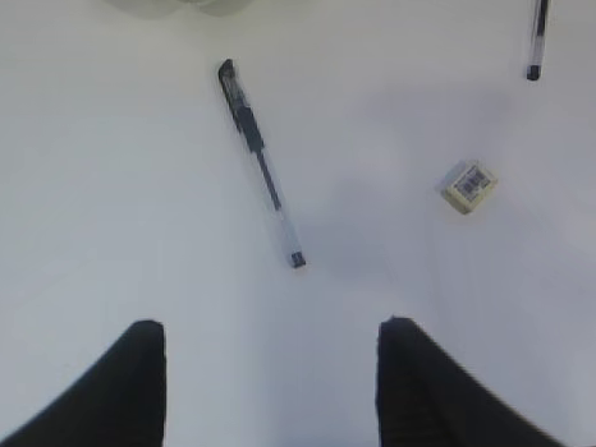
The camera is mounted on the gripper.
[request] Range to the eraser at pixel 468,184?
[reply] roughly 43.2 centimetres
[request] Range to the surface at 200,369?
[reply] roughly 38.2 centimetres
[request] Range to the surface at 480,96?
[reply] roughly 46.4 centimetres
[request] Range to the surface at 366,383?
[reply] roughly 39.8 centimetres
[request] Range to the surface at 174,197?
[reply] roughly 40.4 centimetres
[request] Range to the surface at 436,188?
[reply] roughly 43.9 centimetres
